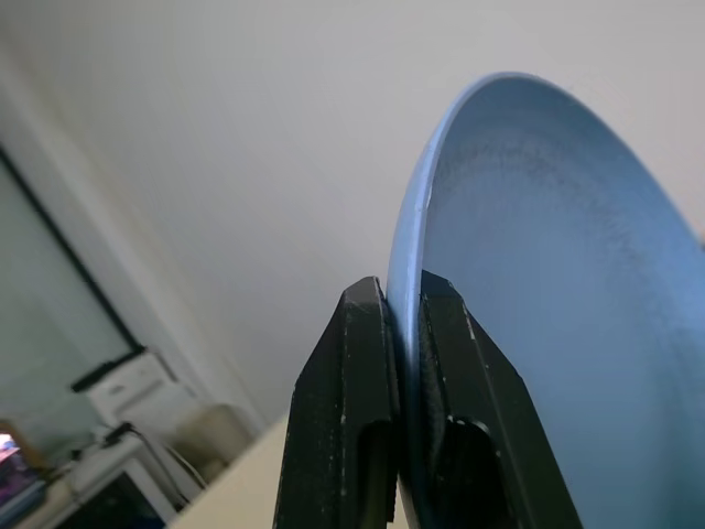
### Compared with pixel (313,386), is pixel (503,123) farther from the camera?
Yep

### Need depth of pixel (419,359) from the camera. [cm] Don't use digits.
Seven centimetres

### what depth is pixel (405,223) at
[cm] Don't use digits.
Eight centimetres

### Who's farther from the camera here, pixel (404,429) or pixel (340,105)?
Pixel (340,105)

### What's the depth of pixel (427,408) in this frame (cm)? Don't use digits.
Seven centimetres

